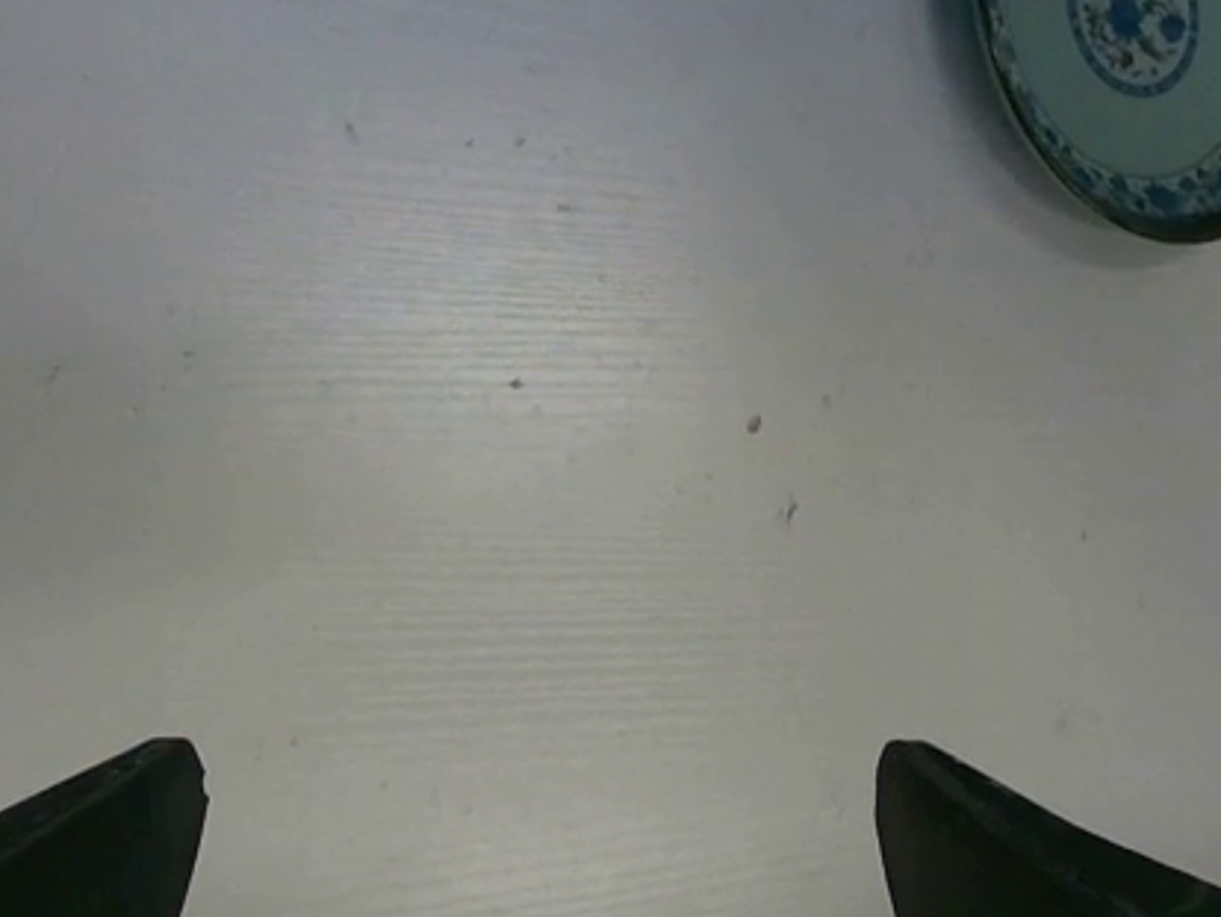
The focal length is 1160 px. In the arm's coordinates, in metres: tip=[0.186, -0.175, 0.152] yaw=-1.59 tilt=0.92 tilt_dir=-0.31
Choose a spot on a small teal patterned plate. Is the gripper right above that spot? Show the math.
Small teal patterned plate: at (1163, 39)
Spot straight below the gripper: (368, 686)
Error right in the image ≈ 0.253 m
Error up in the image ≈ 0.199 m
Image right, in the arm's axes = (cos(yaw), sin(yaw)) = (cos(-1.59), sin(-1.59)) = (-0.019, -1.000)
Image up, in the arm's axes = (-sin(yaw), cos(yaw)) = (1.000, -0.019)
Move = error right · image right + error up · image up = 0.253 · (-0.019, -1.000) + 0.199 · (1.000, -0.019) = (0.194, -0.257) m
Target = tip + move = (0.186, -0.175) + (0.194, -0.257) = (0.380, -0.432) m
Distance to move = √(0.194² + (-0.257)²) = 0.322 m
Lined up (within 0.02 m)? 0.322 ≥ 0.02, so no
